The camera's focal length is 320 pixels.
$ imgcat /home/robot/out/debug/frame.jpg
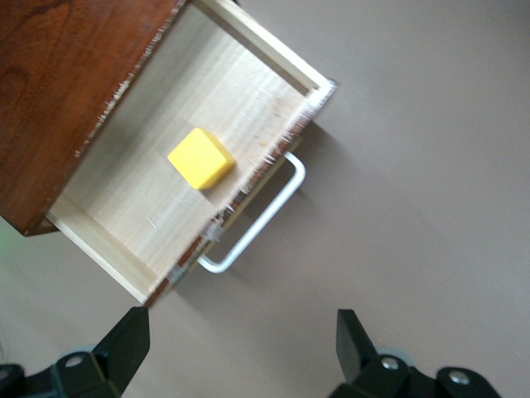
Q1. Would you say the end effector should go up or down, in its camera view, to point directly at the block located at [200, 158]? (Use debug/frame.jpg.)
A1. Up

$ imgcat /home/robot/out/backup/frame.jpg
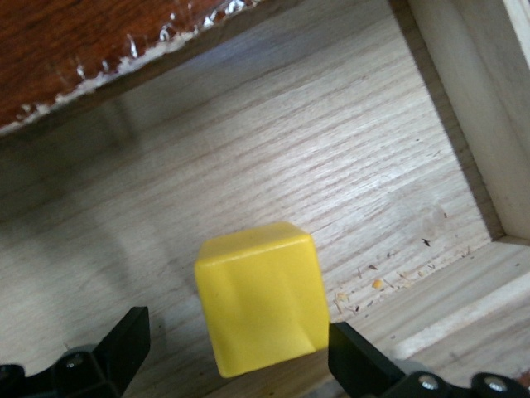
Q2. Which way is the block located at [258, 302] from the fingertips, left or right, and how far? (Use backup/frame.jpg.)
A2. Right 0.7 cm

